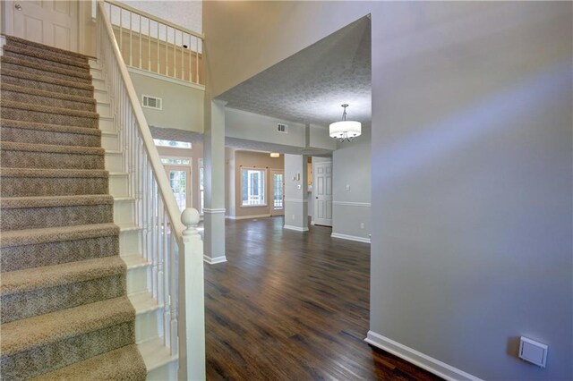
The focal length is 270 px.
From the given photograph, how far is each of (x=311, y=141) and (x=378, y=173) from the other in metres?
4.22

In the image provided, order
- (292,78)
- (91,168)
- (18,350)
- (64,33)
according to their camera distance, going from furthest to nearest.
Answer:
(64,33), (292,78), (91,168), (18,350)

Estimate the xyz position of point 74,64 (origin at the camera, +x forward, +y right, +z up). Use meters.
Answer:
(3.20, -2.56, 1.52)

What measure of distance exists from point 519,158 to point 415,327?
4.16 feet

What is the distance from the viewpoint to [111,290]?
5.16 feet

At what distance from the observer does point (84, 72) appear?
10.6ft

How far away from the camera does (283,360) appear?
1906 mm

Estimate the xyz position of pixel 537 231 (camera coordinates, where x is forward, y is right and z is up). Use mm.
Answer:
(1390, 1317, -214)

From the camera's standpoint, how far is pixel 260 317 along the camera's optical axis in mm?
2529

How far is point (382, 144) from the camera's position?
80.5 inches

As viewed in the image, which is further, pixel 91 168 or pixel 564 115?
pixel 91 168

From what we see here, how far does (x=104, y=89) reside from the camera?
3023mm

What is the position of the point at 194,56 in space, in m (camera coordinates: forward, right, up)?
(5.09, -1.76, 2.57)

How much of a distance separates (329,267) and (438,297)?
244 centimetres

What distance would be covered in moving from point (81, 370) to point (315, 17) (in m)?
3.08

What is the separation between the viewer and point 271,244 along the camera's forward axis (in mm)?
5777

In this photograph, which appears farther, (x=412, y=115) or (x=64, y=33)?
(x=64, y=33)

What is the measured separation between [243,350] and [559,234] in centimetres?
209

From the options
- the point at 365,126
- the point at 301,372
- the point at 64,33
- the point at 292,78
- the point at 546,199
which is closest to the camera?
the point at 546,199

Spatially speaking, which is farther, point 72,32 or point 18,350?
point 72,32

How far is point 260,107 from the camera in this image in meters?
4.60

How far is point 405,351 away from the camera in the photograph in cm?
191

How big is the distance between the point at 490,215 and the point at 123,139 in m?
2.76
